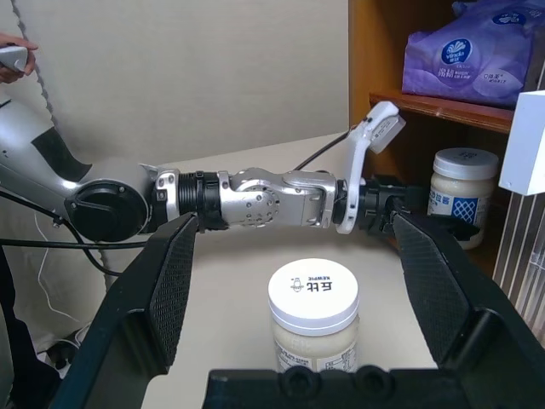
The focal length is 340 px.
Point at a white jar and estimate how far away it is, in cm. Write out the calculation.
Position in the image: (312, 291)
Opposite edges: (272, 315), (358, 315)
Span in the image = 358 - 272 = 86 px
Actual span ≈ 5.3 cm
Distance from the camera = focal length × actual span / span in the image = 340 × 5.3 / 86 = 21.0 cm
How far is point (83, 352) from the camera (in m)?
0.06
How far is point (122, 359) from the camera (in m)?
0.07
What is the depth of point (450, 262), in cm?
7.7
